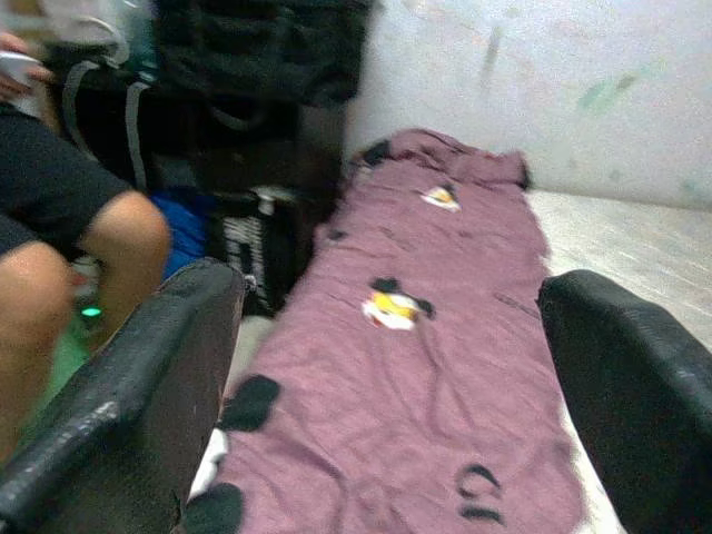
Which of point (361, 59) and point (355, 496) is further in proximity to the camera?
point (361, 59)

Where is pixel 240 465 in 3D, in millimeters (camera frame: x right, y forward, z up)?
(-119, 462, -207)

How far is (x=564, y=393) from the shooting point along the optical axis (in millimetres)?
93

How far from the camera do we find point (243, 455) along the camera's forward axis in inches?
18.73

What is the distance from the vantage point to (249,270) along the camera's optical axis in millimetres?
1241

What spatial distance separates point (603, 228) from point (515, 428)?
740mm

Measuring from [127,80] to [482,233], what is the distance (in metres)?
0.898

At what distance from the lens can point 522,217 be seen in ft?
3.336

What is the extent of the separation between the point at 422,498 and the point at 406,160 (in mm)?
981

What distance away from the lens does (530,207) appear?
3.509ft

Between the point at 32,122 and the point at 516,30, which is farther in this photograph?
the point at 516,30

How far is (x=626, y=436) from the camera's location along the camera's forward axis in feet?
0.235

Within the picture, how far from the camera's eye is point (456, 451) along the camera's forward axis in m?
0.474

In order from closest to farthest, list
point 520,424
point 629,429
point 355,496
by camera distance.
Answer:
point 629,429 < point 355,496 < point 520,424

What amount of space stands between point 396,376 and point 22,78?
75.4 centimetres

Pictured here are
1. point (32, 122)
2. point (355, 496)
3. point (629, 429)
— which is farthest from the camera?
point (32, 122)

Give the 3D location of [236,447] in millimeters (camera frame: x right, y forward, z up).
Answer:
(-130, 487, -199)

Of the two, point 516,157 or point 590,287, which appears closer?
point 590,287

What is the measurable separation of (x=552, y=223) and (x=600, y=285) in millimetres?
1085

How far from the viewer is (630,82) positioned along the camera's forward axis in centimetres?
114.1

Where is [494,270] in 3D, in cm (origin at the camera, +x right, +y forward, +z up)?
(25.3, 83.4, -1.4)

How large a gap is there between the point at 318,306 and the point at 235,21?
0.620 m

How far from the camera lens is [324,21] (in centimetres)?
90.7
